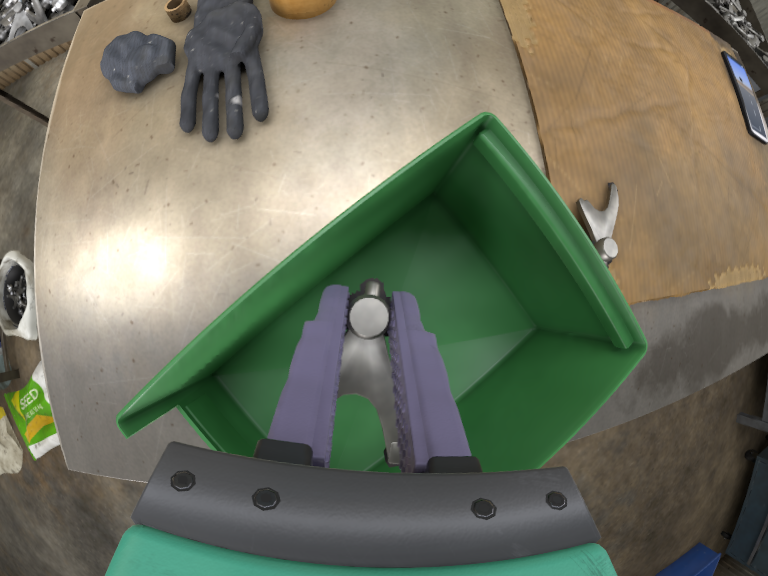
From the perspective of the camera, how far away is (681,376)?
29.3cm

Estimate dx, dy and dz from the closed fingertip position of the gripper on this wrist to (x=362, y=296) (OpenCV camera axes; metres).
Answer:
(-0.002, -0.004, -0.016)

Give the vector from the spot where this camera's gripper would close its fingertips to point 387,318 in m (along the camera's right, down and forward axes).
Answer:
(0.009, 0.005, -0.017)

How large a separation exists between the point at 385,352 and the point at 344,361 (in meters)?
0.019

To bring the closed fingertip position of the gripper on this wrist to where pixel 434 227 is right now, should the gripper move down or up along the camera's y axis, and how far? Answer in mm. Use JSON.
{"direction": "up", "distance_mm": 54}

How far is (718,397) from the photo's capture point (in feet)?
3.402

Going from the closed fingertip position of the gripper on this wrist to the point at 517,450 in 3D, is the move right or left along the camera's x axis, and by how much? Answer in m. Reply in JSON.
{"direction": "right", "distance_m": 0.078}

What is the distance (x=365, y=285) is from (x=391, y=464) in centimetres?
8.7

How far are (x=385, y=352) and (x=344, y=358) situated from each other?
1.9cm

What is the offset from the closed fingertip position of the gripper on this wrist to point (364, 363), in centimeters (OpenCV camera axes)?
(-0.2, 2.6, -1.1)

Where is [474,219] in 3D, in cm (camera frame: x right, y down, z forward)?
(6.3, -4.8, 24.0)

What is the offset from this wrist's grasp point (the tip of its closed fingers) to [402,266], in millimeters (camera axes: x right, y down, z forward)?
(21, -24, 95)

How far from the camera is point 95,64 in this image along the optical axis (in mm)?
243

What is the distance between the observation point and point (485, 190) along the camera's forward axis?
0.200 meters

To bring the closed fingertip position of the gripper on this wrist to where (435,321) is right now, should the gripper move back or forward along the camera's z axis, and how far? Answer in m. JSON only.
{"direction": "forward", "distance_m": 0.097}

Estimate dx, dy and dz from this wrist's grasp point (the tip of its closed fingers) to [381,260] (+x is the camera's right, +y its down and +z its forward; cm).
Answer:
(0.5, -2.8, 9.4)

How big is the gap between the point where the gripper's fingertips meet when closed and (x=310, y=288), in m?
0.094

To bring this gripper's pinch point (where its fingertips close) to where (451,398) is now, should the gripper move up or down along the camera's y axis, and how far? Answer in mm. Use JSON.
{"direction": "down", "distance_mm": 24}

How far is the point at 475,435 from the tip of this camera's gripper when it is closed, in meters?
0.114

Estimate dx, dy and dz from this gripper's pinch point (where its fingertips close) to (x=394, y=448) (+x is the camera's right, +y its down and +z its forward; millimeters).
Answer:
(12, 67, -13)
